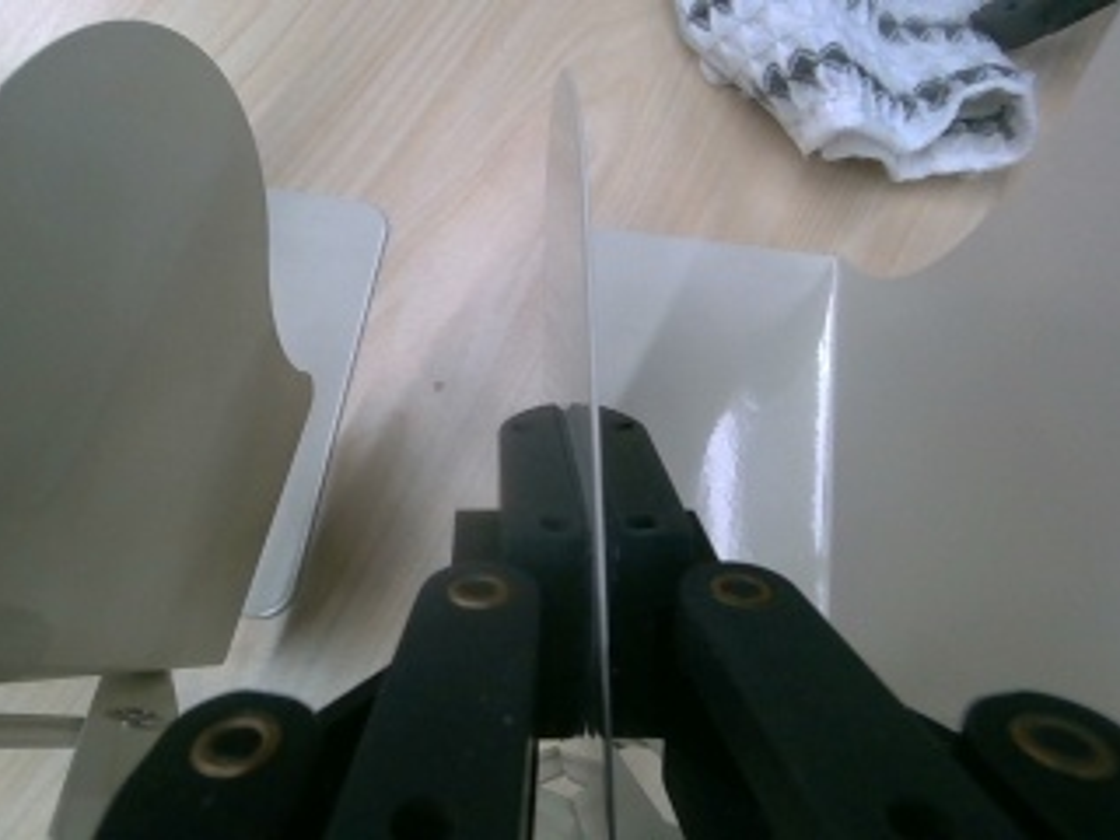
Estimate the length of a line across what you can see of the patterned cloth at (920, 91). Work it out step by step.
Actual span ~ 8.7 cm
Edges: (747, 91), (1030, 91)
Span in pixels = 1030 - 747 = 283 px
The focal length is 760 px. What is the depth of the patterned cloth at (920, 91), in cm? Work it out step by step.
Distance = focal length * actual span / span in pixels = 760 * 8.7 / 283 = 23.4 cm
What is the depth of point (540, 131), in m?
0.261
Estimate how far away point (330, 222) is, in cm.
25.2
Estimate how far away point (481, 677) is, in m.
0.062
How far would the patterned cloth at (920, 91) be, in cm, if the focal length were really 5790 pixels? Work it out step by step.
Distance = focal length * actual span / span in pixels = 5790 * 8.7 / 283 = 178.0 cm
